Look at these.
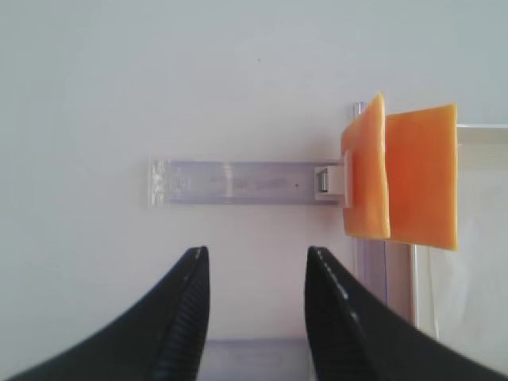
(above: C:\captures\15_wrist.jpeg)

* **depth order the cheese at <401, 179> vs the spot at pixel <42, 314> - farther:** the spot at pixel <42, 314>
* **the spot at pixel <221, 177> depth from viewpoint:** 31.7cm
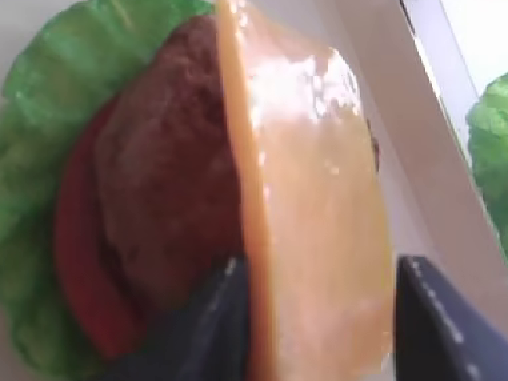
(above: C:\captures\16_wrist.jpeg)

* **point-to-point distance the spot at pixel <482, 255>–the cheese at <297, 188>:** 17.0cm
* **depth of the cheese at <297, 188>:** 11.7cm
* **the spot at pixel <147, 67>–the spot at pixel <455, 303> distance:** 9.4cm
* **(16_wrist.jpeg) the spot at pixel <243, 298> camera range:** 11.2cm
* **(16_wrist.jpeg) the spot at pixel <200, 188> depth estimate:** 14.9cm
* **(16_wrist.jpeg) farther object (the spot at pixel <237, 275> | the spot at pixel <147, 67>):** the spot at pixel <147, 67>
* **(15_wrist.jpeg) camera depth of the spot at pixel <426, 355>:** 6.4cm
